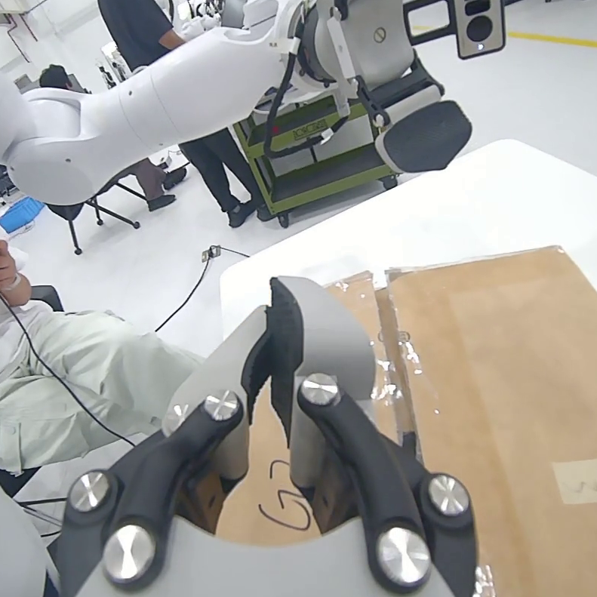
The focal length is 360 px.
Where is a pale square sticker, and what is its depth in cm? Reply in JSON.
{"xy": [583, 481], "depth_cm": 14.4}
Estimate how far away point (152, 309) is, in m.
1.880
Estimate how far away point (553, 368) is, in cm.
18.2
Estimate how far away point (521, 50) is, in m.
2.263
